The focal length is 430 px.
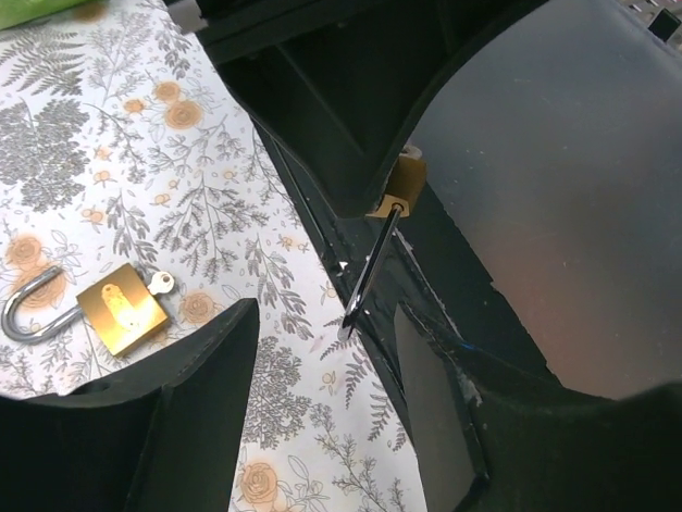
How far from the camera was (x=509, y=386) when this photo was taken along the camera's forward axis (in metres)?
0.08

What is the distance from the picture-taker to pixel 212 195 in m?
0.41

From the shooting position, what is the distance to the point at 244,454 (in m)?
0.31

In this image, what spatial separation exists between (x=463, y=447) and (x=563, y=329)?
33.7 centimetres

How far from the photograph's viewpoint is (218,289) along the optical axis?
1.207 feet

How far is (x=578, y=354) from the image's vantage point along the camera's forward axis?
14.14 inches

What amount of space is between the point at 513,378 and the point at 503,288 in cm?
32.0

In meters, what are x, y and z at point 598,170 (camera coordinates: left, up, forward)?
(-0.268, 0.089, 0.447)

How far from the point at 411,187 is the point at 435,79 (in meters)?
0.06

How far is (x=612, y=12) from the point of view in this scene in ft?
1.85

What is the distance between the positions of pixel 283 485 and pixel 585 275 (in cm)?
31.6

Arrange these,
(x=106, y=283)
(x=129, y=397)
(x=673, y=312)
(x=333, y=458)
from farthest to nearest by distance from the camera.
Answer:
(x=673, y=312), (x=106, y=283), (x=333, y=458), (x=129, y=397)

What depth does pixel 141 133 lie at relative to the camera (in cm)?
43.9

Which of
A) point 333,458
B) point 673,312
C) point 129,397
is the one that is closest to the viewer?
point 129,397

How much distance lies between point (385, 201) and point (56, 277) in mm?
338

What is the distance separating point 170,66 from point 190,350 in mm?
481

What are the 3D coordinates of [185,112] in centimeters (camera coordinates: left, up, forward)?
(16.7, 15.4, 45.3)

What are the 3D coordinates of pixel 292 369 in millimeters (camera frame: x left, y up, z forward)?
(39, -91, 341)

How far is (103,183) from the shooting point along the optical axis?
1.346 feet

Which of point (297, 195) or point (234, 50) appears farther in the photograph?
point (297, 195)

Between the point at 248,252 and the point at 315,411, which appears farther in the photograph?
the point at 248,252

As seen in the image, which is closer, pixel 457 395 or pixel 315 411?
pixel 457 395

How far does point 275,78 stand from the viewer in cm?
12.0
